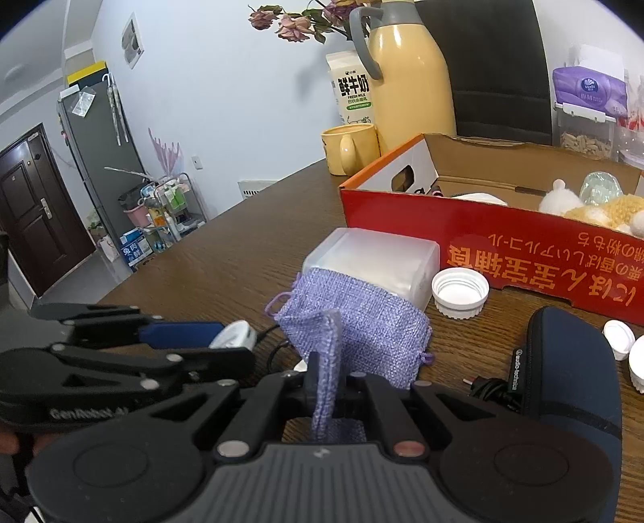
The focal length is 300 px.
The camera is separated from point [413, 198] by 193 mm.
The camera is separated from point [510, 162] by 305 mm.
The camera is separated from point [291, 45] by 671 mm.
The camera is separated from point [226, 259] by 341 mm.
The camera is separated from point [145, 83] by 1314 mm.
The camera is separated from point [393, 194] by 200 mm.
